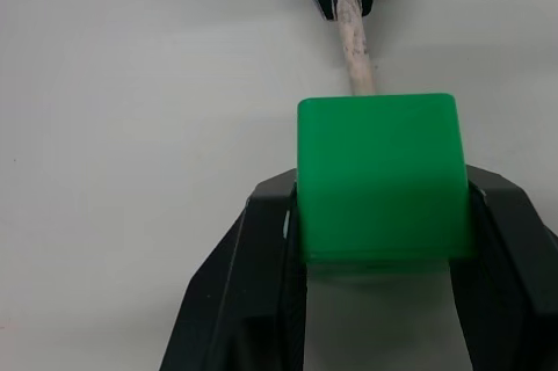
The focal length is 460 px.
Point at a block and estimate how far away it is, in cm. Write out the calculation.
Location: (382, 188)
Endpoints: (298, 182), (466, 176)
Size in pixels = √((466 - 298)² + (182 - 176)²) = 168 px
Physical size ≈ 2.7 cm
Distance from the camera = focal length × physical size / size in pixels = 460 × 2.7 / 168 = 7.4 cm
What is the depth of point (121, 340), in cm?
9.3
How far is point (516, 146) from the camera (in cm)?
10.3
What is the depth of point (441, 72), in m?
0.110
